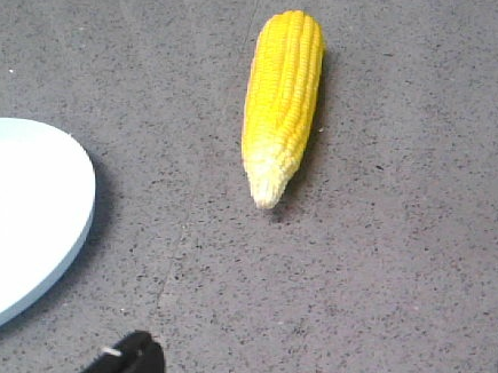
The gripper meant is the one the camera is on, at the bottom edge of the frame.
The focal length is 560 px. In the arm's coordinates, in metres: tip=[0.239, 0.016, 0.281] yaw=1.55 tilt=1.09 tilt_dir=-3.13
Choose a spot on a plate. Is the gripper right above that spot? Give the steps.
Plate: at (26, 174)
Where the gripper would land: below the picture
Gap right in the picture: about -0.222 m
Gap up in the picture: about 0.228 m
Picture right, in the arm's axes = (cos(yaw), sin(yaw)) = (cos(1.55), sin(1.55)) = (0.021, 1.000)
Picture up, in the arm's axes = (-sin(yaw), cos(yaw)) = (-1.000, 0.021)
Move = gap right * picture right + gap up * picture up = -0.222 * (0.021, 1.000) + 0.228 * (-1.000, 0.021) = (-0.233, -0.217) m
Goal = tip + move = (0.239, 0.016) + (-0.233, -0.217) = (0.006, -0.201) m
Distance to move = sqrt((-0.233)^2 + (-0.217)^2) = 0.318 m
Lined up (within 0.02 m)? 0.318 >= 0.02, so no
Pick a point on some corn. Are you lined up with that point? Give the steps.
Corn: at (289, 49)
Where the gripper would land: below the picture
Gap right in the picture: about -0.037 m
Gap up in the picture: about 0.304 m
Picture right, in the arm's axes = (cos(yaw), sin(yaw)) = (cos(1.55), sin(1.55)) = (0.021, 1.000)
Picture up, in the arm's axes = (-sin(yaw), cos(yaw)) = (-1.000, 0.021)
Move = gap right * picture right + gap up * picture up = -0.037 * (0.021, 1.000) + 0.304 * (-1.000, 0.021) = (-0.305, -0.031) m
Goal = tip + move = (0.239, 0.016) + (-0.305, -0.031) = (-0.066, -0.015) m
Distance to move = sqrt((-0.305)^2 + (-0.031)^2) = 0.307 m
Lined up (within 0.02 m)? 0.307 >= 0.02, so no
